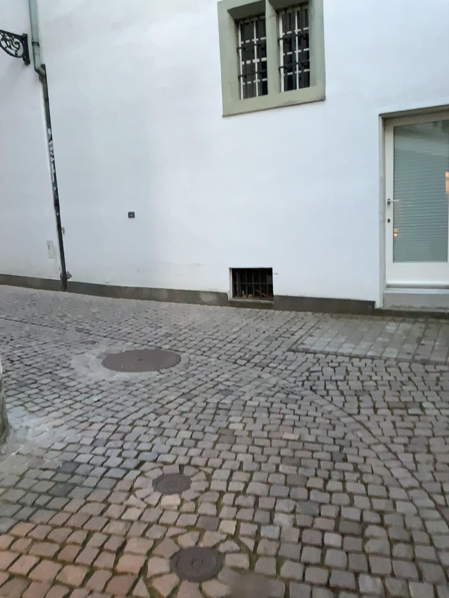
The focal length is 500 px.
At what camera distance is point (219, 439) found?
303cm

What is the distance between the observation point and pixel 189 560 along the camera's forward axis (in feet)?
6.44

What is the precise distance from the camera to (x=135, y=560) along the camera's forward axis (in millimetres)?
1973

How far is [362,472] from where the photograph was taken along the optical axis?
8.65 ft

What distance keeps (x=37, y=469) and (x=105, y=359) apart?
6.54 ft

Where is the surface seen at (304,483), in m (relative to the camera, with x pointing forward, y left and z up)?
(2.52, -0.41, -0.97)

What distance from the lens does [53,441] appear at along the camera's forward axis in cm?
298

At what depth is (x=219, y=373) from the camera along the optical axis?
14.0 feet

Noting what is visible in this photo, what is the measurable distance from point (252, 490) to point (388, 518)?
0.64 metres

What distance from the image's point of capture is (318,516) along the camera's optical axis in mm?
2252

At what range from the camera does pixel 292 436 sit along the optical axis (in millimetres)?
3051

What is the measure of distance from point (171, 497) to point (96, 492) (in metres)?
0.38

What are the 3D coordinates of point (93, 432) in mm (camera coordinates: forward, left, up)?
(3111, 811, -873)

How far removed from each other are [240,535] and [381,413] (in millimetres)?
1576

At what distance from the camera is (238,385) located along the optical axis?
13.0 feet

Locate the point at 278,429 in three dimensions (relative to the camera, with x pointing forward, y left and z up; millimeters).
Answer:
(3152, -346, -870)
